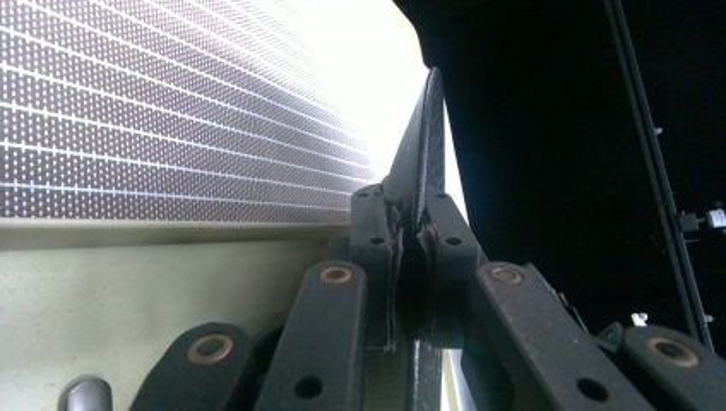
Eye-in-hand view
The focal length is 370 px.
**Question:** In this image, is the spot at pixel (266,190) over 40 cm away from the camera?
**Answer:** nope

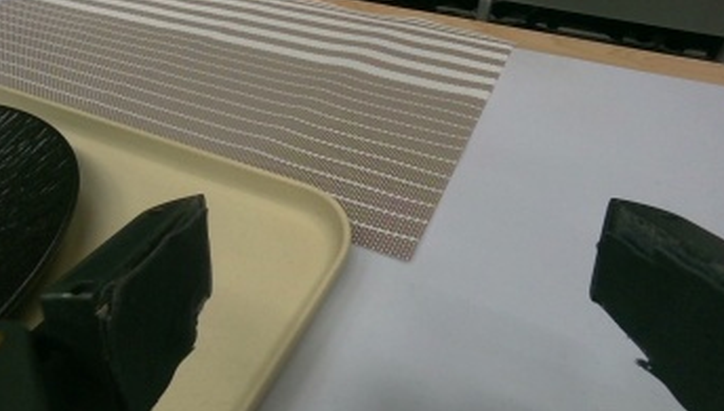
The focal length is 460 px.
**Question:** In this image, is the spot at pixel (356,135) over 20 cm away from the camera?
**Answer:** yep

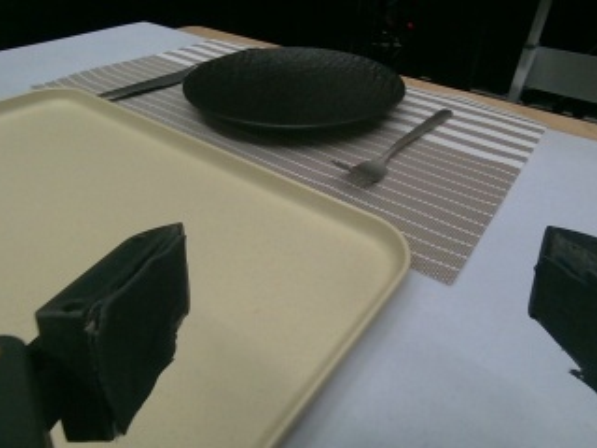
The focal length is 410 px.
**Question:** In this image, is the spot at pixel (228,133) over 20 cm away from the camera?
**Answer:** yep

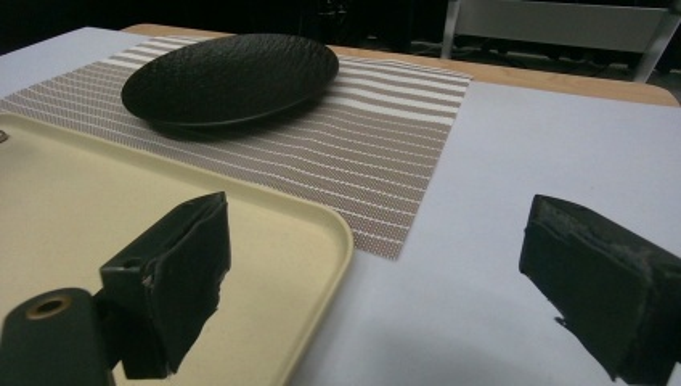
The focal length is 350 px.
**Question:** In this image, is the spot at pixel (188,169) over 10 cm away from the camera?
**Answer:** yep

